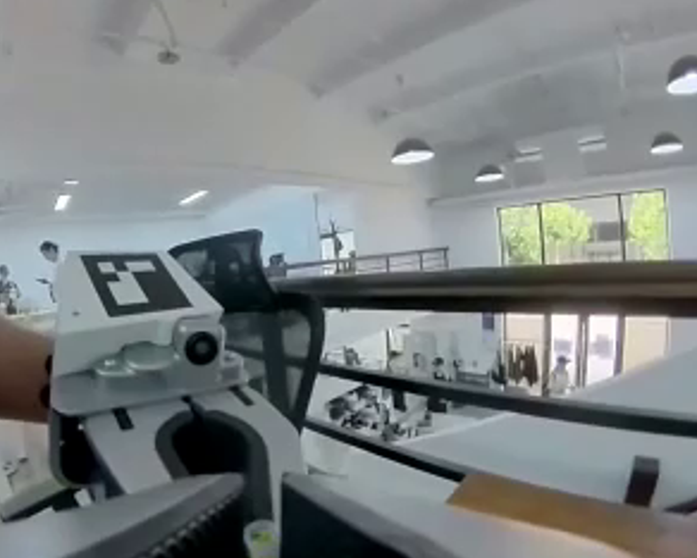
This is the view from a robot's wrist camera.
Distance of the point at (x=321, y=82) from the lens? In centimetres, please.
500.4 cm
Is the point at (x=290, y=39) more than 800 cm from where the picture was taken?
No
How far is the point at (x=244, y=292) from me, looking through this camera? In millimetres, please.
715 mm
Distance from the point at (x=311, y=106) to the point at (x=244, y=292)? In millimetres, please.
5254 mm
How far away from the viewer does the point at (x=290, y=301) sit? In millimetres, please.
715 mm
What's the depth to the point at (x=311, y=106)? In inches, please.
206.0 in
